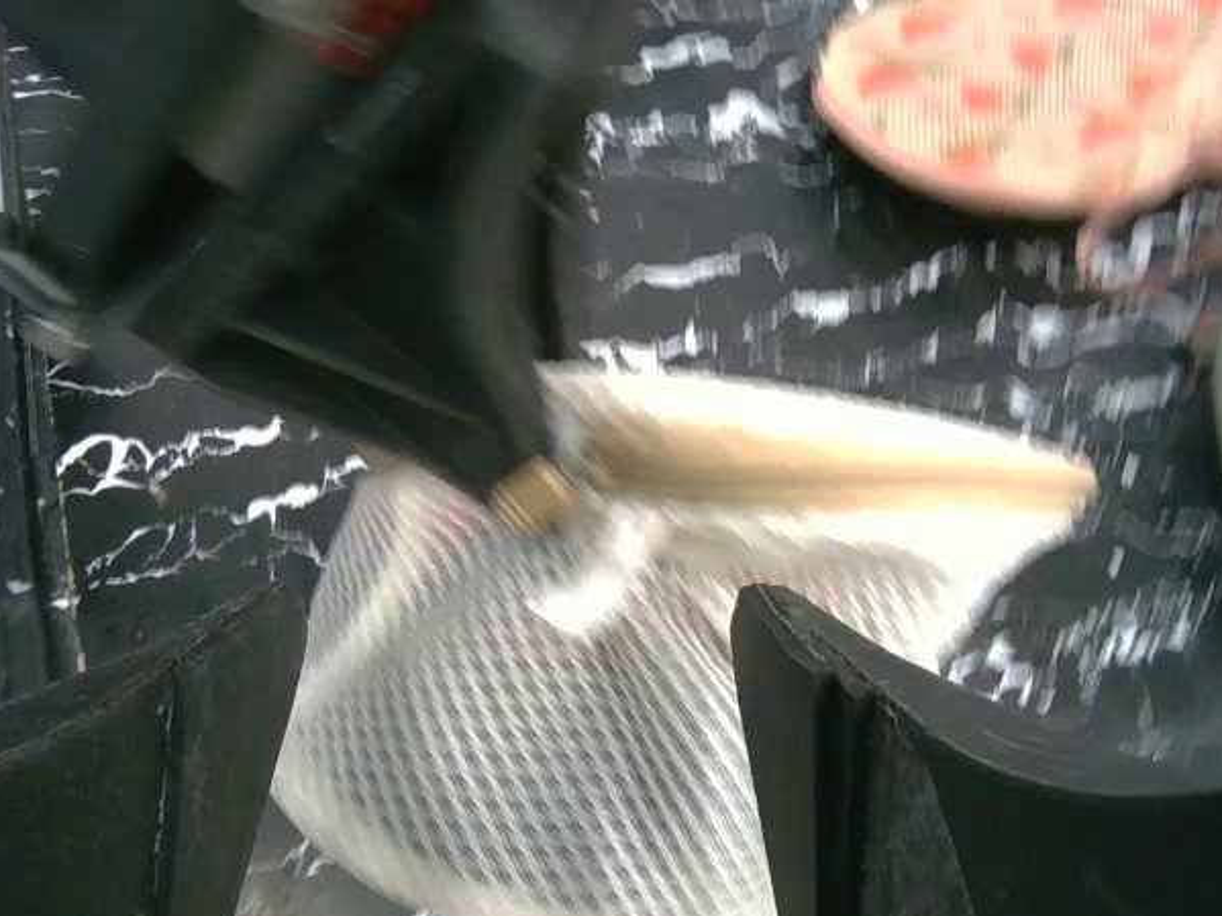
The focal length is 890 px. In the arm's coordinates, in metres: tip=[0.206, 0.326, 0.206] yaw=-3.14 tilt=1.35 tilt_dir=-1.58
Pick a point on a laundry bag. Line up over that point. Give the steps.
Laundry bag: at (511, 774)
Spot straight below the gripper: (510, 658)
Error right in the picture ≈ 0.000 m
Error up in the picture ≈ -0.021 m
Picture right, in the arm's axes = (cos(yaw), sin(yaw)) = (cos(-3.14), sin(-3.14)) = (-1.000, -0.002)
Picture up, in the arm's axes = (-sin(yaw), cos(yaw)) = (0.002, -1.000)
Move = error right × picture right + error up × picture up = 0.000 × (-1.000, -0.002) + (-0.021) × (0.002, -1.000) = (0.000, 0.021) m
Target = tip + move = (0.206, 0.326) + (0.000, 0.021) = (0.206, 0.347) m
Length of the move = √(0.000² + 0.021²) = 0.021 m
Lined up before moving (within 0.02 m)? 0.021 ≥ 0.02, so no
